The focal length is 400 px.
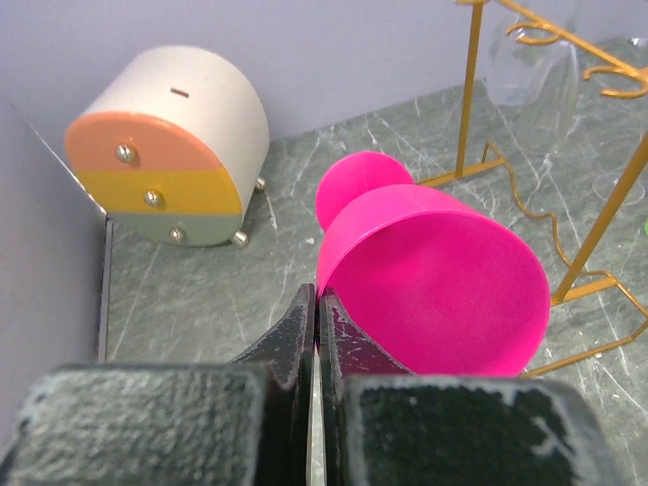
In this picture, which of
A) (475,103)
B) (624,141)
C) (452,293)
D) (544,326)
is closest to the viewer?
(544,326)

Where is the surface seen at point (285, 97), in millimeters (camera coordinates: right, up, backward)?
(-69, 271, -724)

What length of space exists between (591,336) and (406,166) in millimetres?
375

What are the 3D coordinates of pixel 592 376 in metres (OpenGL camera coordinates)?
(0.303, -0.147, -0.440)

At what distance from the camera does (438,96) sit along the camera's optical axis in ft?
2.623

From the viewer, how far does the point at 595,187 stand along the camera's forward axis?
23.67 inches

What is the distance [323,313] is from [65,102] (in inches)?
27.00

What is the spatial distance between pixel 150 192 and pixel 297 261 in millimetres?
225

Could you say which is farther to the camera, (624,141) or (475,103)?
(475,103)

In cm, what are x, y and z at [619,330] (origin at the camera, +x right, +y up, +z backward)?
(35.2, -10.1, -46.6)

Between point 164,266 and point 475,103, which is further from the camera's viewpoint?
point 475,103

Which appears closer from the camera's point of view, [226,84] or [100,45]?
[226,84]

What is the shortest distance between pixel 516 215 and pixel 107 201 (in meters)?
0.602

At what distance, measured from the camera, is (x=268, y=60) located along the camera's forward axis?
0.663 meters

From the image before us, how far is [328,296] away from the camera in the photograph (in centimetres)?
12.8

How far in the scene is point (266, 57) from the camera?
658mm

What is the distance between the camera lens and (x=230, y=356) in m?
0.519

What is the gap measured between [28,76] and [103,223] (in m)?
0.270

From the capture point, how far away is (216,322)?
554mm

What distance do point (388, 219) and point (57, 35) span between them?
25.16 inches

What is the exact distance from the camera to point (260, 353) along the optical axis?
84mm

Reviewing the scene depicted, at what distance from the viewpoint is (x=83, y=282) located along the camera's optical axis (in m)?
0.616

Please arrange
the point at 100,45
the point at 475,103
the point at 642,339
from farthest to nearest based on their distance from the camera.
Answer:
the point at 475,103, the point at 100,45, the point at 642,339
